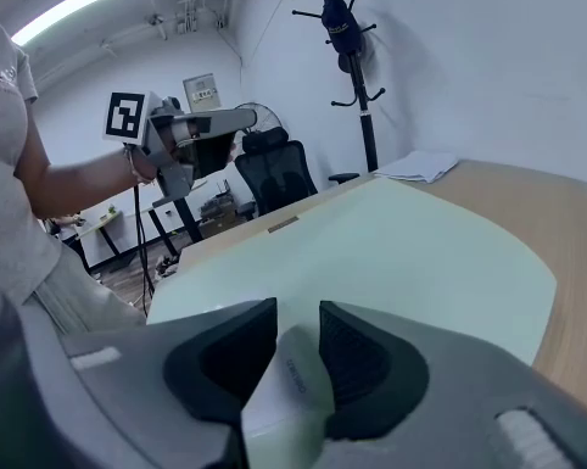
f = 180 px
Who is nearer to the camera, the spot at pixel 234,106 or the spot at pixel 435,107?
The spot at pixel 435,107.

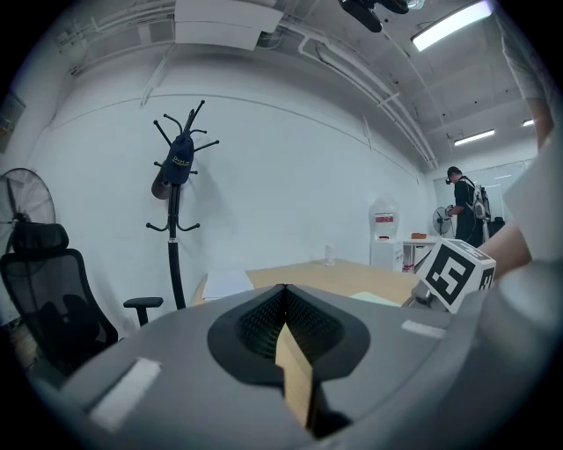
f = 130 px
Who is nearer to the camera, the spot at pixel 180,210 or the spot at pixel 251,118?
The spot at pixel 180,210.

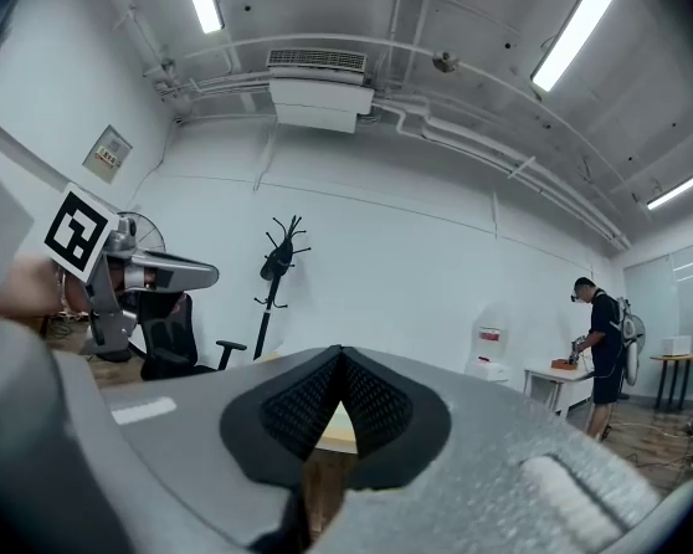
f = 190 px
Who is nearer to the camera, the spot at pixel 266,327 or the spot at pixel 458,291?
The spot at pixel 266,327.

